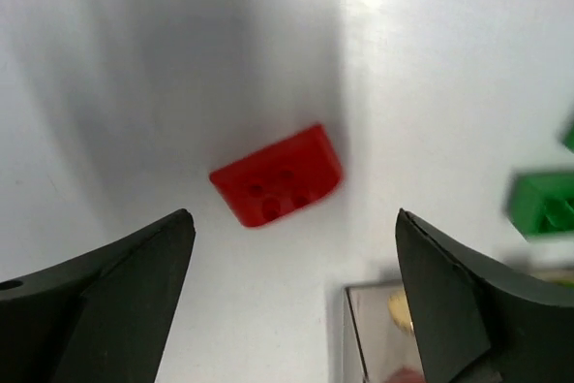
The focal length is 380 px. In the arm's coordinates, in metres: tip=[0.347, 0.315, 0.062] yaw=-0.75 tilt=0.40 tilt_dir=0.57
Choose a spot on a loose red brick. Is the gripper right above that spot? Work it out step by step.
Loose red brick: pixel (278, 175)
Where the gripper would land: (289, 176)
Offset right in the picture ≈ -0.005 m
Offset up in the picture ≈ -0.001 m
Picture right, in the arm's axes = (cos(yaw), sin(yaw)) = (cos(-0.75), sin(-0.75)) = (0.732, -0.682)
Picture up, in the arm's axes = (-sin(yaw), cos(yaw)) = (0.682, 0.732)
Move = offset right * picture right + offset up * picture up = -0.005 * (0.732, -0.682) + (-0.001) * (0.682, 0.732) = (-0.004, 0.003) m
Goal = tip + move = (0.347, 0.315) + (-0.004, 0.003) = (0.343, 0.318) m
Distance to move = sqrt((-0.004)^2 + 0.003^2) = 0.005 m
Lined up (within 0.02 m)? 0.005 < 0.02, so yes
